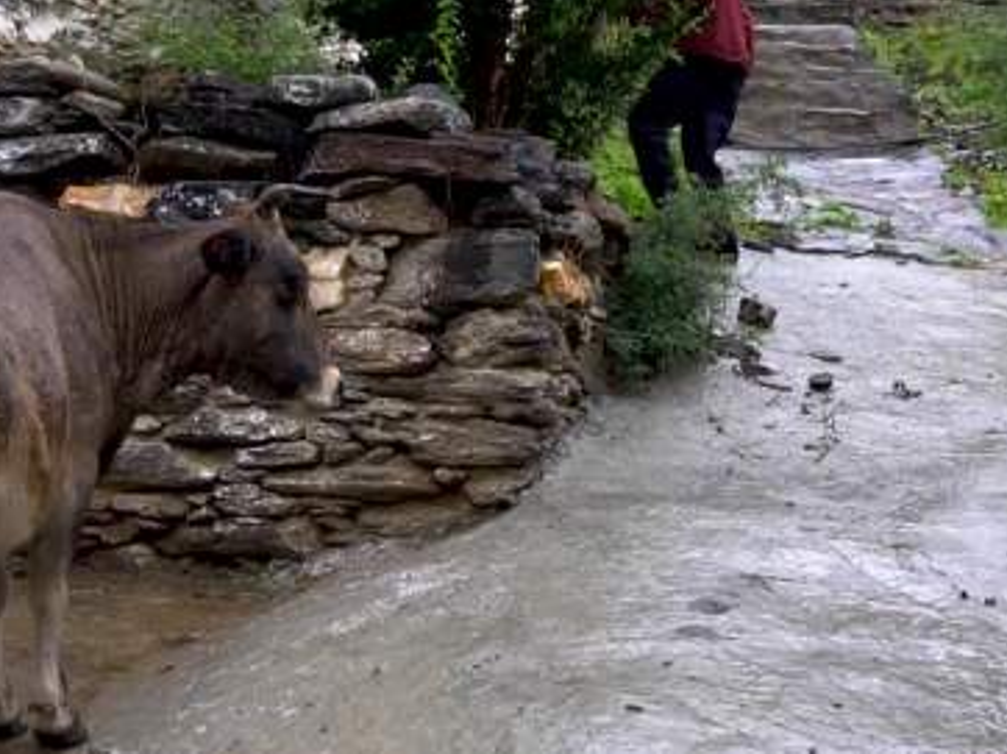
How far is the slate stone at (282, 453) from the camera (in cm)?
764.1
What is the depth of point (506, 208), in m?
8.039
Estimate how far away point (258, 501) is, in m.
7.594
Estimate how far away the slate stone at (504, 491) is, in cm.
767.2
